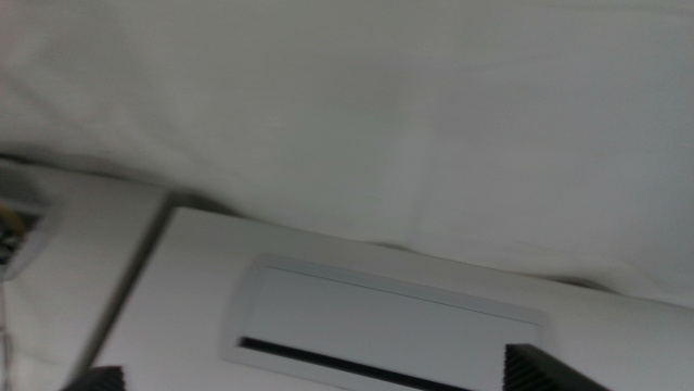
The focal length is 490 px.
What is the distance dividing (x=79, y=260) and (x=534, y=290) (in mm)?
528

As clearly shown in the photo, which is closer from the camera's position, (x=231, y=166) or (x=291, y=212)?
(x=231, y=166)

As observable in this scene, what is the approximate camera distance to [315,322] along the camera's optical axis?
1.759ft

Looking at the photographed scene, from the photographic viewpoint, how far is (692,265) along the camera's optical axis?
1.544ft

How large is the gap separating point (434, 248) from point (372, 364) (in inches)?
5.72

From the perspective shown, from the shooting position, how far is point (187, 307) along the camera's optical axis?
0.551m

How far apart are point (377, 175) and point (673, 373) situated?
0.367 metres

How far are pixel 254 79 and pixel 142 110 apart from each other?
140 mm

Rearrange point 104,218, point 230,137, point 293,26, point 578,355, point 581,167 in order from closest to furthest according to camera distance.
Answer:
point 293,26 < point 581,167 < point 230,137 < point 578,355 < point 104,218

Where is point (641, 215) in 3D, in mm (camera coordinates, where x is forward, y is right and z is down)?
(420, 251, 16)

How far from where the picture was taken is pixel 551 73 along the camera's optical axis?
312 millimetres

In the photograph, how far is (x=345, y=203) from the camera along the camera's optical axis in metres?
0.520

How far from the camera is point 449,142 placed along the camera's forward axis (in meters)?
0.390

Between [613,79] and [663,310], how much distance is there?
0.351 meters

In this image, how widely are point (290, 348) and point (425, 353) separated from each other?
0.143m

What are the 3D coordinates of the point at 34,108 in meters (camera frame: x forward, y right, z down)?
(0.522, -0.330, -0.093)

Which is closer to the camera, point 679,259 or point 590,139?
point 590,139

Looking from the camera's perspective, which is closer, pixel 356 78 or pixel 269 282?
pixel 356 78

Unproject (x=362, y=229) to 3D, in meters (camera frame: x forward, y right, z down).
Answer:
(0.563, 0.019, 0.039)

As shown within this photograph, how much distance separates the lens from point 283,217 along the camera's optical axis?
0.591 metres

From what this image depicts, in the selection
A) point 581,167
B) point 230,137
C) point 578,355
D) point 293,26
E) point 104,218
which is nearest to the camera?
point 293,26

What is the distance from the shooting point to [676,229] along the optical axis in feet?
1.403

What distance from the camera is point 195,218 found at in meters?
0.620
